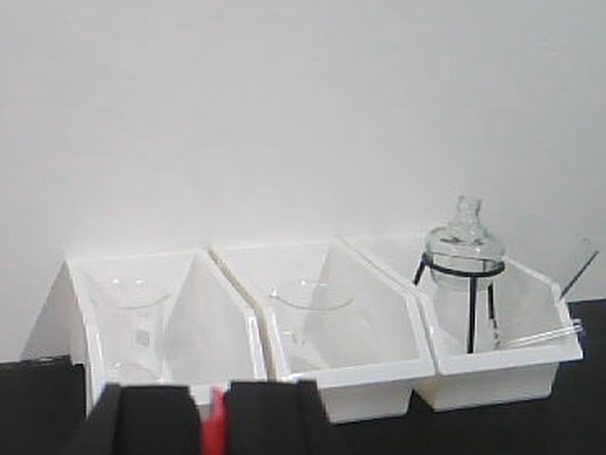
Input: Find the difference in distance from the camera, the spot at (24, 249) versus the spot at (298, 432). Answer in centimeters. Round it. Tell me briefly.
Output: Something like 72cm.
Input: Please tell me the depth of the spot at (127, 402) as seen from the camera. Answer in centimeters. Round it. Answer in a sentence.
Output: I'd say 11cm.
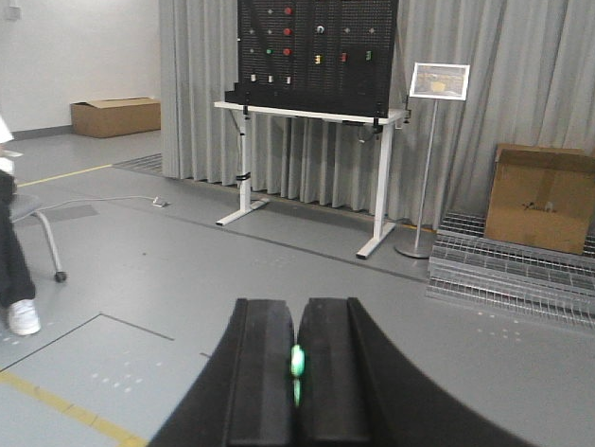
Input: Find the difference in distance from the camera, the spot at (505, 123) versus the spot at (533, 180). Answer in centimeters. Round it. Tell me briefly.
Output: Something like 53cm.
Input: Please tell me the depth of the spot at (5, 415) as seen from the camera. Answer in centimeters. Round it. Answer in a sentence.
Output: I'd say 152cm.
